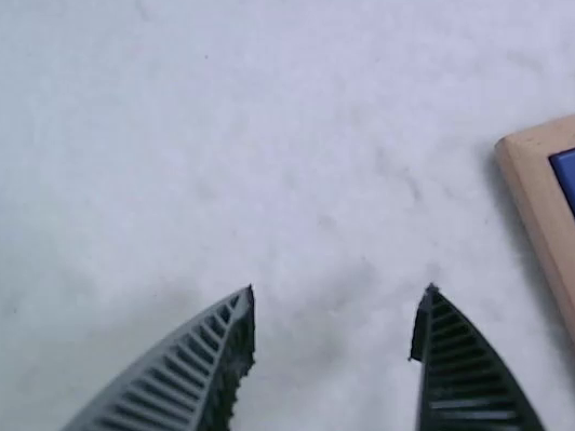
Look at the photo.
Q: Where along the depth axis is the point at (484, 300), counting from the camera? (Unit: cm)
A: Its depth is about 14.8 centimeters.
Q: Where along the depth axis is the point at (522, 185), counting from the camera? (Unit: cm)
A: Its depth is about 14.6 centimeters.
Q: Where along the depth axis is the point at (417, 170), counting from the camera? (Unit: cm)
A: Its depth is about 15.9 centimeters.
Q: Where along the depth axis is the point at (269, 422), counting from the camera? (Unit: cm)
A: Its depth is about 14.9 centimeters.
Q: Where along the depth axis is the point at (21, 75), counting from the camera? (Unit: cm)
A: Its depth is about 18.8 centimeters.
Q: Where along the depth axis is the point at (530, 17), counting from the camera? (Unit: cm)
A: Its depth is about 16.5 centimeters.
